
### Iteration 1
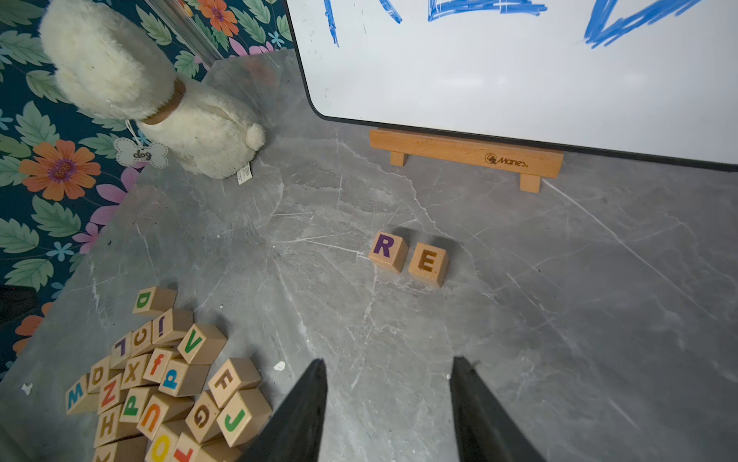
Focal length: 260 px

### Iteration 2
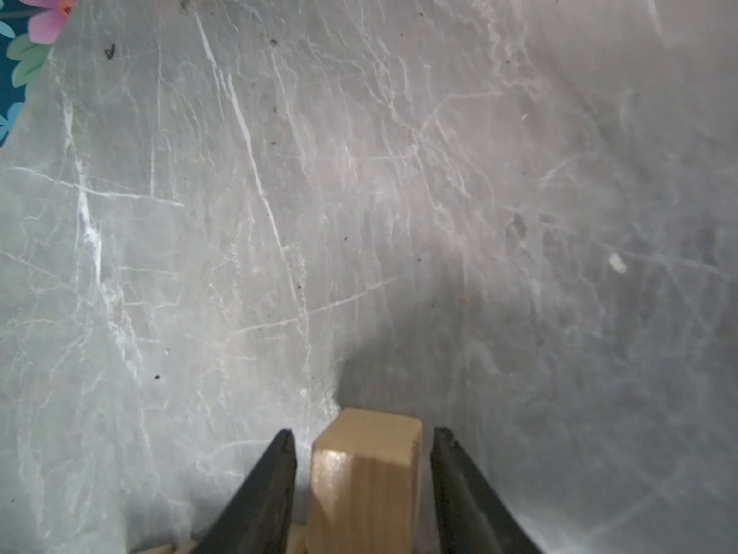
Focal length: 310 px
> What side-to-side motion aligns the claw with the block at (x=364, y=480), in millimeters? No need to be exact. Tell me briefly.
For the block at (x=364, y=480): 2 mm to the right.
